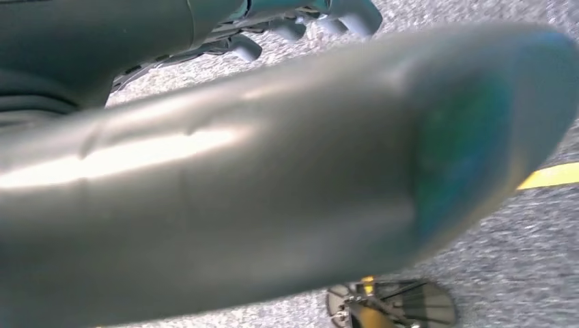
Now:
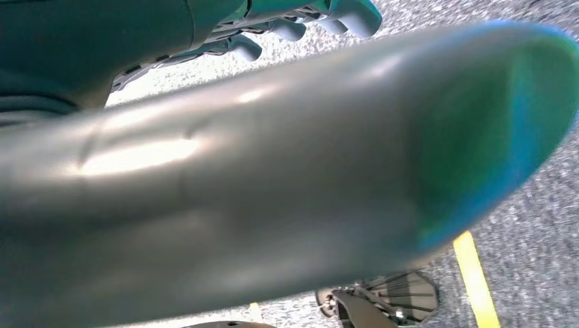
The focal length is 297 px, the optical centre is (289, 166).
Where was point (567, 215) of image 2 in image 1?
out of view
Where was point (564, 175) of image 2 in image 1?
out of view
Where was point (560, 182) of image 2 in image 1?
out of view
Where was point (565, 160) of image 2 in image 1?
out of view
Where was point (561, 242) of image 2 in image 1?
out of view
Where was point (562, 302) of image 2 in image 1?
out of view
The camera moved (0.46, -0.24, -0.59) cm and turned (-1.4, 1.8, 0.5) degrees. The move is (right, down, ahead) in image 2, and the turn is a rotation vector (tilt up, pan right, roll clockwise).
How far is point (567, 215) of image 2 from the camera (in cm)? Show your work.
Match in image 1: out of view, so can't triangulate
Depth by eye ≈ 39.5 cm
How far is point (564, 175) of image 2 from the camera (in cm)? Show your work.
Match in image 1: out of view, so can't triangulate
Depth by eye ≈ 40.6 cm
